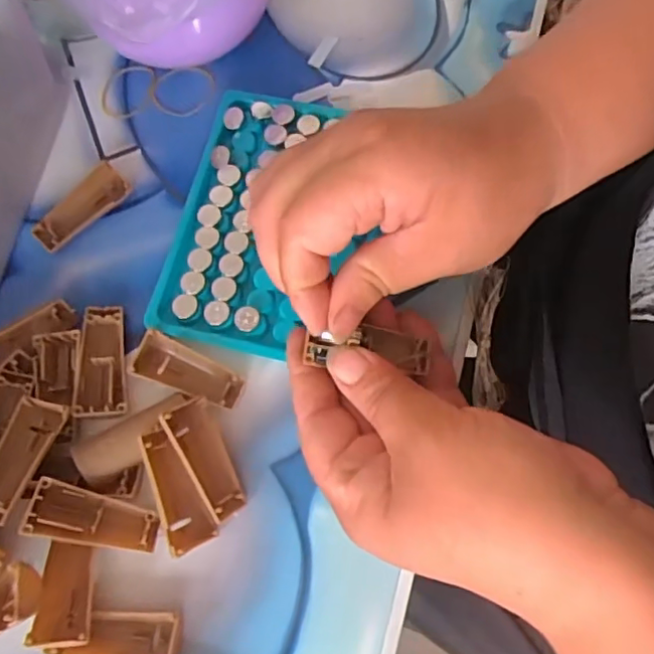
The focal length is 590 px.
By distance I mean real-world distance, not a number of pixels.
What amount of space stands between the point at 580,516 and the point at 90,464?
0.183 m

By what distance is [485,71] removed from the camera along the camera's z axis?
310 millimetres

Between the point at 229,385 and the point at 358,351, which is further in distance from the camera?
the point at 229,385

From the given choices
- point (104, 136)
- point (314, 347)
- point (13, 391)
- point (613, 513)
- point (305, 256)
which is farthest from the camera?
point (104, 136)

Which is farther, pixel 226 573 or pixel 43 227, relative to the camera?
pixel 43 227

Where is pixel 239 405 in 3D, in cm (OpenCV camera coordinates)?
(-3.8, 3.4, 25.6)

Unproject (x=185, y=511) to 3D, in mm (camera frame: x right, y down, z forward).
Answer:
(-59, 77, 247)

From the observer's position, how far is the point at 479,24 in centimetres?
31.9

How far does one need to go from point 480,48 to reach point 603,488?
9.30 inches

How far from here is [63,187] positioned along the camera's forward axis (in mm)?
305

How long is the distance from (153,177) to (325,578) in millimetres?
205

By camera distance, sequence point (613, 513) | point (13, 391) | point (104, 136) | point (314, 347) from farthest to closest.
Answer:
point (104, 136) > point (13, 391) > point (314, 347) > point (613, 513)

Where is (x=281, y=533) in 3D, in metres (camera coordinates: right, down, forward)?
(-0.019, 0.085, 0.244)

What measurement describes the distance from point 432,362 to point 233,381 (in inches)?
3.38

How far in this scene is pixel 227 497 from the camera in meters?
0.243

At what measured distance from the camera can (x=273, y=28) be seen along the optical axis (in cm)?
31.9

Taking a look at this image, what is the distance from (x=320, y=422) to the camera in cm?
22.1

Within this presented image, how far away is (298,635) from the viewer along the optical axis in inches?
9.21

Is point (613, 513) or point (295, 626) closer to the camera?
point (613, 513)

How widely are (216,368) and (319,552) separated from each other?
0.089 m

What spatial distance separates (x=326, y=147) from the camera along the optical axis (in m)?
0.207

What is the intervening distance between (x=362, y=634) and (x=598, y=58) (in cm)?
24.4

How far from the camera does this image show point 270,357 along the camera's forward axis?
0.261m
